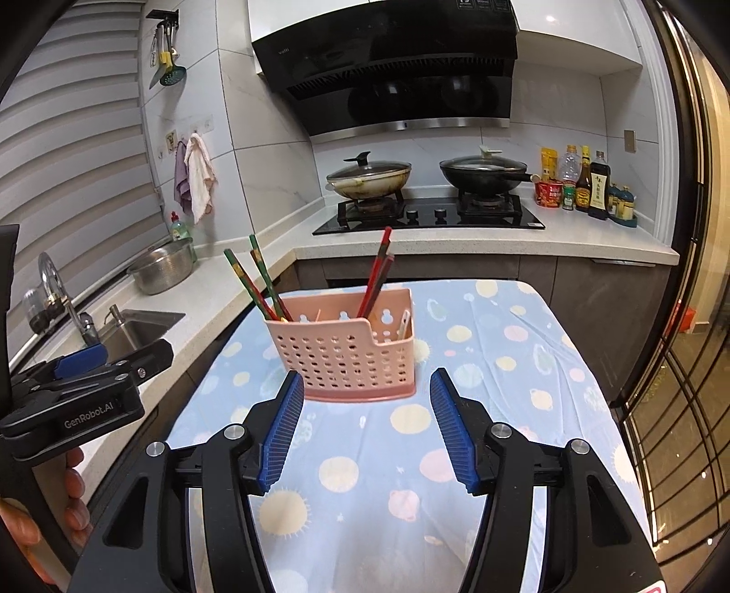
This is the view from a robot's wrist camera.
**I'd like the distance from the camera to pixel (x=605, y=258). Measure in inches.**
Looks like 23.3 in.

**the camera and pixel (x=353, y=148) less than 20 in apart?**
No

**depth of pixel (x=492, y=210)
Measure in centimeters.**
It's 87.2 cm away.

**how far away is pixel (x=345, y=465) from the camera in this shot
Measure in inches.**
The camera is 12.1 in from pixel (x=345, y=465).

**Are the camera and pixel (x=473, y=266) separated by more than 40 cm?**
Yes

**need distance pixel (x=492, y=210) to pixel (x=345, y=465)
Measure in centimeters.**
~90.2 cm

